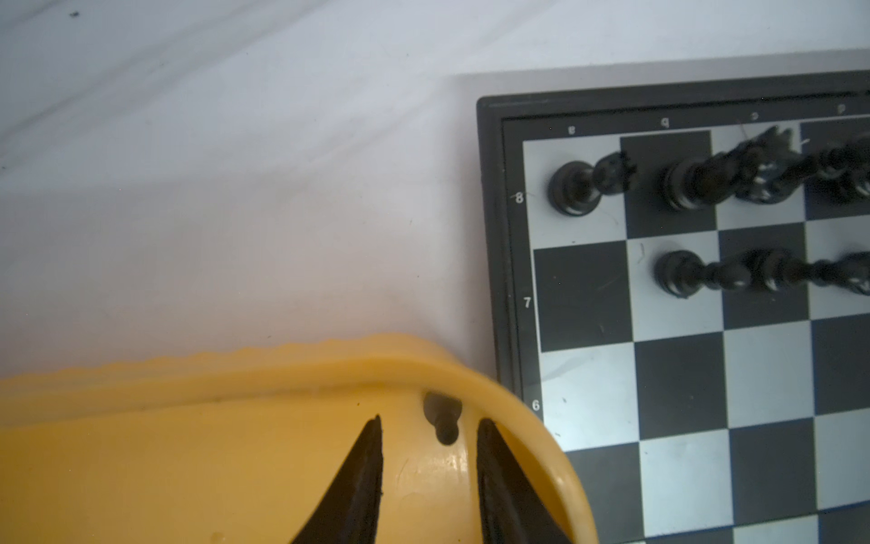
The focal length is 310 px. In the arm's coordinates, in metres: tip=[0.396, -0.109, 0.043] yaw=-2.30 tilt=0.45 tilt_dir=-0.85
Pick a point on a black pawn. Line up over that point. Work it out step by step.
Black pawn: pixel (684, 274)
Where the gripper would land: (423, 397)
Error right in the picture ≈ 0.090 m
Error up in the picture ≈ 0.047 m
Picture right, in the arm's axes = (cos(yaw), sin(yaw)) = (cos(-2.30), sin(-2.30)) = (-0.666, -0.746)
Picture up, in the arm's axes = (-sin(yaw), cos(yaw)) = (0.746, -0.666)
Move = error right × picture right + error up × picture up = 0.090 × (-0.666, -0.746) + 0.047 × (0.746, -0.666) = (-0.025, -0.098) m
New position = tip + move = (0.396, -0.109) + (-0.025, -0.098) = (0.371, -0.207) m
Distance to move = √((-0.025)² + (-0.098)²) = 0.101 m
Already lined up (within 0.02 m)? 0.101 ≥ 0.02, so no
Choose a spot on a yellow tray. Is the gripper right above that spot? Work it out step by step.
Yellow tray: pixel (197, 448)
Where the gripper would land: (423, 397)
Error right in the picture ≈ -0.090 m
Error up in the picture ≈ -0.018 m
Picture right, in the arm's axes = (cos(yaw), sin(yaw)) = (cos(-2.30), sin(-2.30)) = (-0.666, -0.746)
Picture up, in the arm's axes = (-sin(yaw), cos(yaw)) = (0.746, -0.666)
Move = error right × picture right + error up × picture up = -0.090 × (-0.666, -0.746) + (-0.018) × (0.746, -0.666) = (0.047, 0.079) m
New position = tip + move = (0.396, -0.109) + (0.047, 0.079) = (0.443, -0.030) m
Distance to move = √(0.047² + 0.079²) = 0.092 m
Lined up (within 0.02 m)? 0.092 ≥ 0.02, so no
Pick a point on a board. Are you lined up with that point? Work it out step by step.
Board: pixel (699, 401)
Where the gripper would land: (423, 397)
Error right in the picture ≈ 0.103 m
Error up in the picture ≈ 0.001 m
Picture right, in the arm's axes = (cos(yaw), sin(yaw)) = (cos(-2.30), sin(-2.30)) = (-0.666, -0.746)
Picture up, in the arm's axes = (-sin(yaw), cos(yaw)) = (0.746, -0.666)
Move = error right × picture right + error up × picture up = 0.103 × (-0.666, -0.746) + 0.001 × (0.746, -0.666) = (-0.068, -0.078) m
New position = tip + move = (0.396, -0.109) + (-0.068, -0.078) = (0.328, -0.187) m
Distance to move = √((-0.068)² + (-0.078)²) = 0.103 m
Lined up (within 0.02 m)? 0.103 ≥ 0.02, so no
